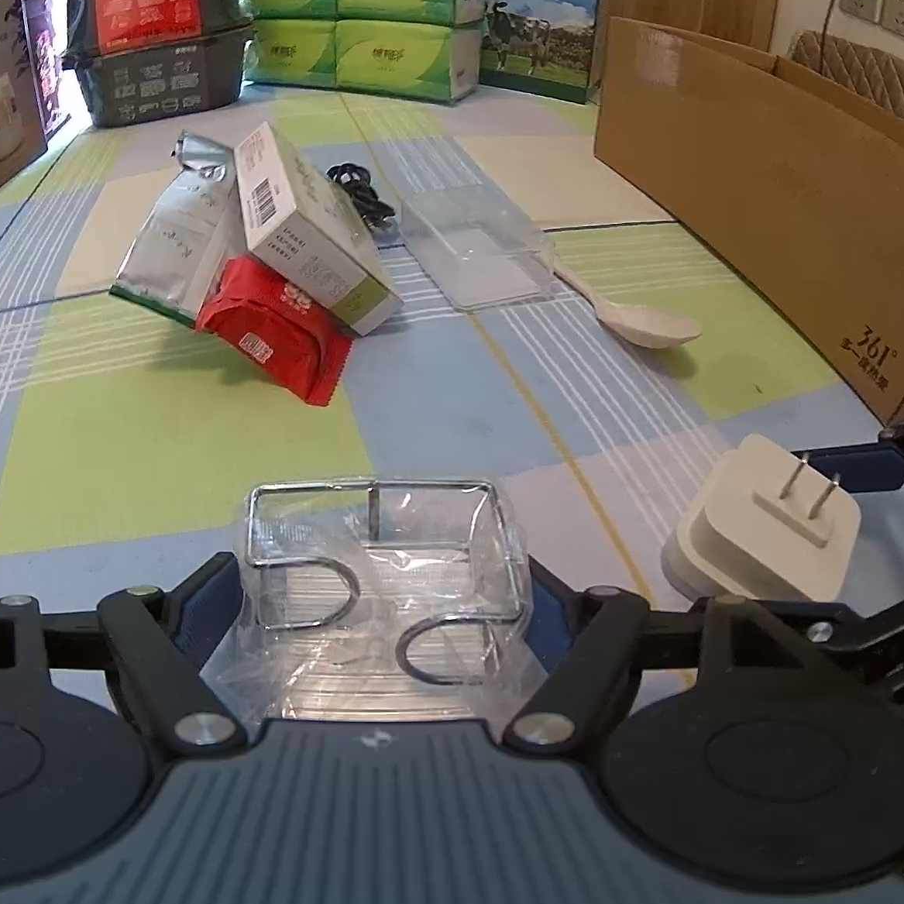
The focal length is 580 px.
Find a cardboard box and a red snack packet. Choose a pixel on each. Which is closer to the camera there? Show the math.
Cardboard box: at (728, 142), depth ≈ 28.0 cm
Red snack packet: at (255, 309), depth ≈ 21.6 cm
Depths: 21.6 < 28.0
Answer: red snack packet
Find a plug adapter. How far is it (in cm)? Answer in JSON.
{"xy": [767, 526], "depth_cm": 14.7}
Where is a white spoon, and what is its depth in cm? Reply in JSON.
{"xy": [647, 327], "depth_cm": 24.7}
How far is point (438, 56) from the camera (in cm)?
48.4
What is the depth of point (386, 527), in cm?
14.6
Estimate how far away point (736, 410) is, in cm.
22.4
